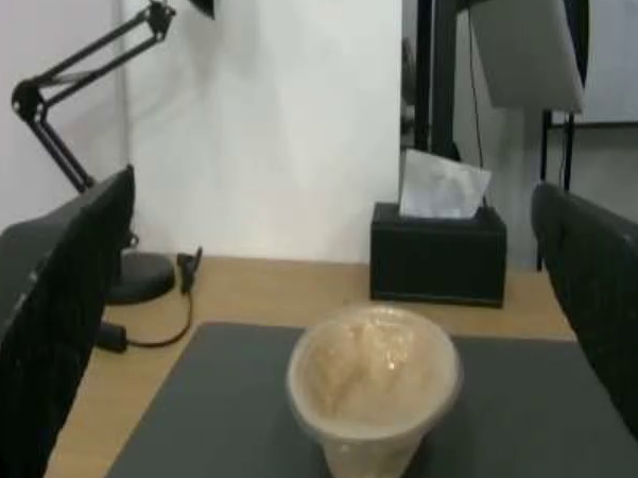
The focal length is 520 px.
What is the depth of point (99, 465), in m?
0.492
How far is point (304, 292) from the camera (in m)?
0.840
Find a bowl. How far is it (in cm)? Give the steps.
Location: (374, 389)
Endpoints: (298, 339), (428, 433)
Size in the image = sqrt((428 - 298)**2 + (433 - 339)**2) = 160 px
Physical size ~ 14.9 cm
Depth = focal length * physical size / size in the image = 520 * 14.9 / 160 = 48.4 cm
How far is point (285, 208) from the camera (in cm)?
97.6
